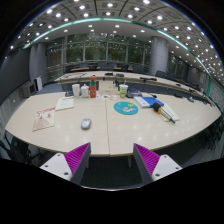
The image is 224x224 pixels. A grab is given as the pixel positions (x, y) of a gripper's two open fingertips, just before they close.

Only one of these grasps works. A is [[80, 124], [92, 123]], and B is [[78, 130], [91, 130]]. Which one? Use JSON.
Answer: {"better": "A", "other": "slips"}

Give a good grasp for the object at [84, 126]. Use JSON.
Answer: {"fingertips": [[80, 124], [92, 124]]}

